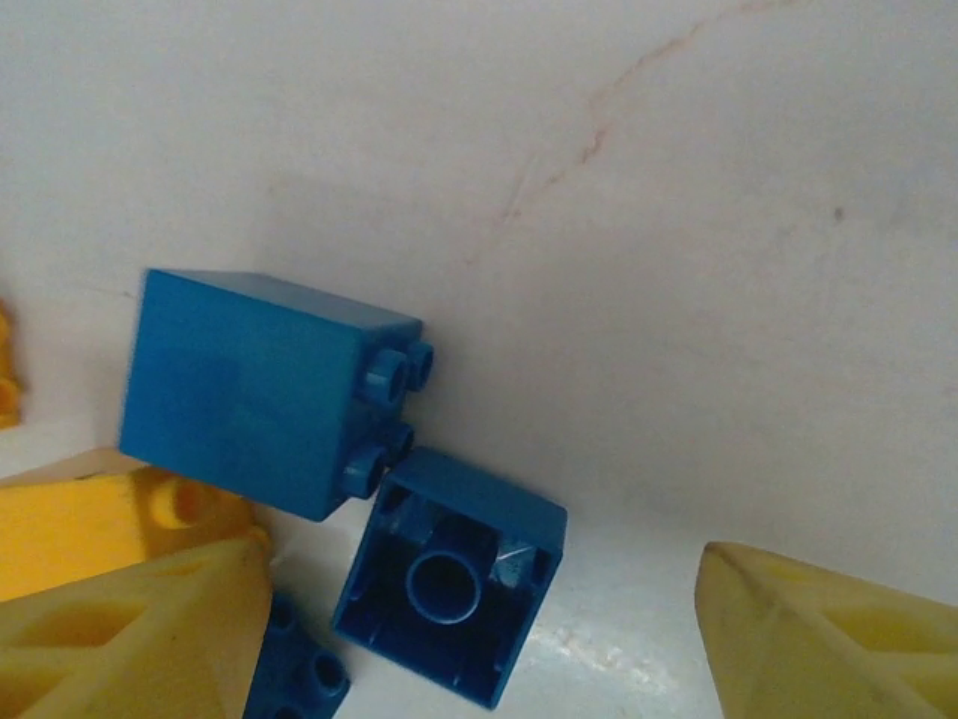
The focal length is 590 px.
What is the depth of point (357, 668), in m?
0.129
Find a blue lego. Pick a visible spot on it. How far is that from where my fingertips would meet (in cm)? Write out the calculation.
Where the fingertips would meet: at (484, 570), depth ≈ 9.4 cm
Blue lego: at (460, 550), depth ≈ 9.8 cm
Forward = object depth − fingertip depth = 9.8 − 9.4 = 0.4 cm
Right of the fingertips ≈ -0.4 cm
Down from the fingertips ≈ -0.2 cm
Straight-line distance = √(forward² + right² + down²) = √(0.4² + (-0.4)² + (-0.2)²) = 0.6 cm
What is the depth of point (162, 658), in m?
0.065
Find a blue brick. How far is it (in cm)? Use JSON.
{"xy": [301, 682], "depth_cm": 11.5}
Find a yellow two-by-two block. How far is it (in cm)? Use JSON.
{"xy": [68, 531], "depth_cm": 10.2}
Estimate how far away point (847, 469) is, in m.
0.104
